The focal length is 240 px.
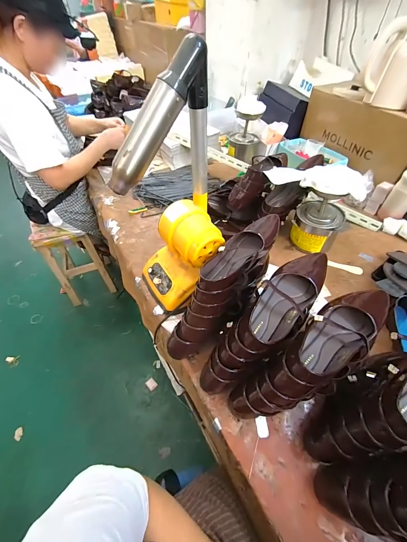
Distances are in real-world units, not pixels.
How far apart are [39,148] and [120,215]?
32.7cm

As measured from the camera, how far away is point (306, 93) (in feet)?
3.68

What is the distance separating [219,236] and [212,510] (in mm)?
526

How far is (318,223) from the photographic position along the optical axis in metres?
0.72

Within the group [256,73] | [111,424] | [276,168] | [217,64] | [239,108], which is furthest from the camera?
[217,64]

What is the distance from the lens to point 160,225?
59.8 centimetres

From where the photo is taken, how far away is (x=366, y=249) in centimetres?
74.7

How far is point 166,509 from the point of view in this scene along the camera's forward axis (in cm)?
30.6

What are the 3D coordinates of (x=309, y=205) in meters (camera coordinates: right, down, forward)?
(0.328, -0.202, 0.748)

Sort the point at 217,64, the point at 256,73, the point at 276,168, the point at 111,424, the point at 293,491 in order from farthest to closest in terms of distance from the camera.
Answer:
1. the point at 217,64
2. the point at 256,73
3. the point at 111,424
4. the point at 276,168
5. the point at 293,491

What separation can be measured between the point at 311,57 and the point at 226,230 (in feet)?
3.63

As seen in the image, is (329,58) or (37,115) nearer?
(37,115)

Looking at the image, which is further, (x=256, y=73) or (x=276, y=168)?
(x=256, y=73)

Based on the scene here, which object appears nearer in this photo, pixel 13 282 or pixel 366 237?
pixel 366 237

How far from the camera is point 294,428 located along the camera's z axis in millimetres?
455

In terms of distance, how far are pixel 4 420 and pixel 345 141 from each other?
193.9 cm

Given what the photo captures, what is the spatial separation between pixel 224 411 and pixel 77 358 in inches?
43.43

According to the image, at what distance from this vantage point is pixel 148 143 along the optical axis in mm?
423

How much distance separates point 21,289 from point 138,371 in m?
0.98

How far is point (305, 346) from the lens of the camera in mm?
430

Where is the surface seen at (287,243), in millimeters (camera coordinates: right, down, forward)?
(277, -90, 798)

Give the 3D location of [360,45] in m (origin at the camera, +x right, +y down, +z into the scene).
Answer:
(0.663, -0.956, 1.026)

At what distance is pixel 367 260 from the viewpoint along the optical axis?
728 millimetres
